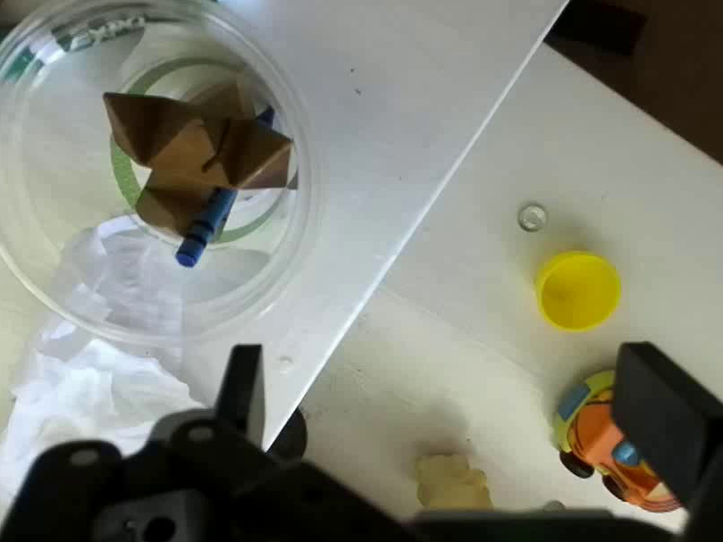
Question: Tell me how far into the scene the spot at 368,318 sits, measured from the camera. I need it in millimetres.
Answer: Approximately 539mm

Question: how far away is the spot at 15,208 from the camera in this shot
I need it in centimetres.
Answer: Approximately 28.4cm

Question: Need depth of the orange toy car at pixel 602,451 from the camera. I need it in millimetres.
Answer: Approximately 511mm

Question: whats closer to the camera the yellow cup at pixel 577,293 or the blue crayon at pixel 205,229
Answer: The blue crayon

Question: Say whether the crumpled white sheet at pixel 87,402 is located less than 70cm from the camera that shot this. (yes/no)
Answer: Yes

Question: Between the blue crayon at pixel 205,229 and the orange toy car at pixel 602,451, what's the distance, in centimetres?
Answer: Approximately 39.7cm

